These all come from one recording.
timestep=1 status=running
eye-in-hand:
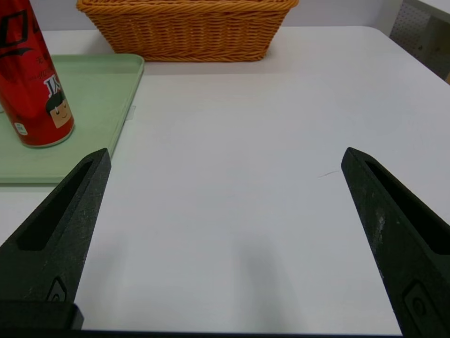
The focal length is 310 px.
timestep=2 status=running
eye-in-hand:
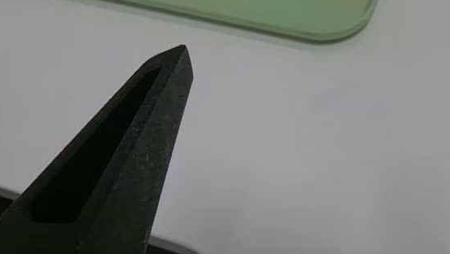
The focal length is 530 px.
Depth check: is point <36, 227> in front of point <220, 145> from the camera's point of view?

Yes.

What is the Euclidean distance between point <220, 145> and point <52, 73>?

13.0cm.

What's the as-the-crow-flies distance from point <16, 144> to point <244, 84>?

13.6cm.

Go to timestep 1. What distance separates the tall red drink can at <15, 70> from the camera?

23.3cm.

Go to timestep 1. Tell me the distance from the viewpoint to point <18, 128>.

26.8cm.

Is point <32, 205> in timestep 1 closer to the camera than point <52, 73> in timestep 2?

Yes.

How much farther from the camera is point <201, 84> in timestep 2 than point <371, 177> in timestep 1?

23.7cm.

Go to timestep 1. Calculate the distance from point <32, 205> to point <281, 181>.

21.0cm.

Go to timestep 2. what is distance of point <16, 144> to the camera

34.2cm.

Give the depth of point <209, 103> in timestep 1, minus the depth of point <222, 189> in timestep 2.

6.9cm.

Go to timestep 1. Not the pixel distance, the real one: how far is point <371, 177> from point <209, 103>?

28.0cm.

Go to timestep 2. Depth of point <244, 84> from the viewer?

33.3cm.

